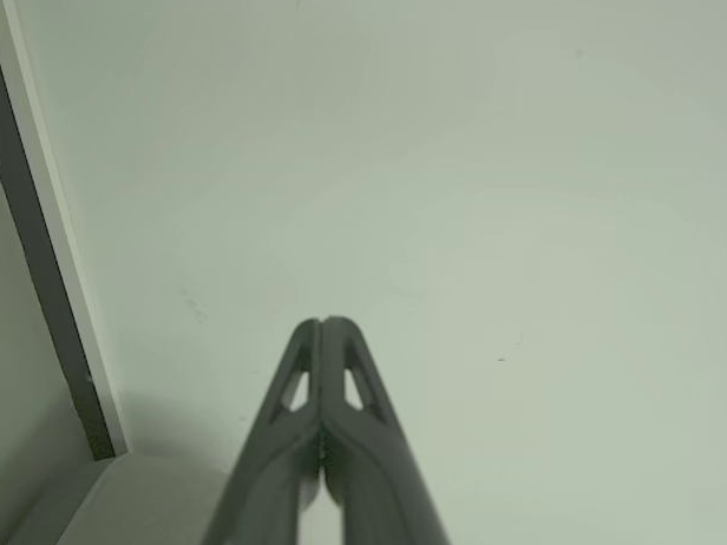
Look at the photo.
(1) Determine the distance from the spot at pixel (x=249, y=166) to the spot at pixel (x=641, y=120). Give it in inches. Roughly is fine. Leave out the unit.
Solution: 12
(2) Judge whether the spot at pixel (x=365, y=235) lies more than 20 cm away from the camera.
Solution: Yes.
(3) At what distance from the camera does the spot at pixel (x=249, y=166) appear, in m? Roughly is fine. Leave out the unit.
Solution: 0.48
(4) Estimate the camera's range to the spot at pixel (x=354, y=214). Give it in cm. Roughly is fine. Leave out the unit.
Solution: 49
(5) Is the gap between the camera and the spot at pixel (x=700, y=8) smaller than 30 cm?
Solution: No.
